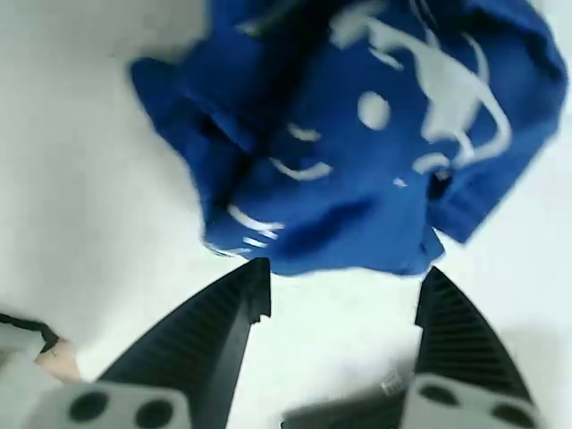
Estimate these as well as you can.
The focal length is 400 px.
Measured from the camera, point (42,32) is 17.5 cm away.
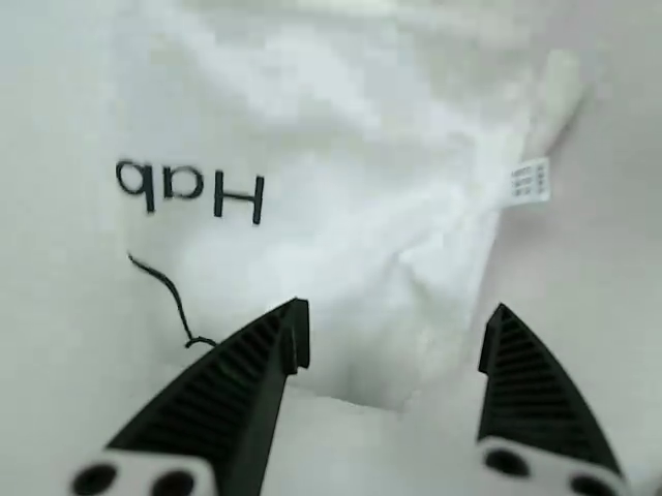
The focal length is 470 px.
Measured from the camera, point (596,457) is 7.6 cm away.
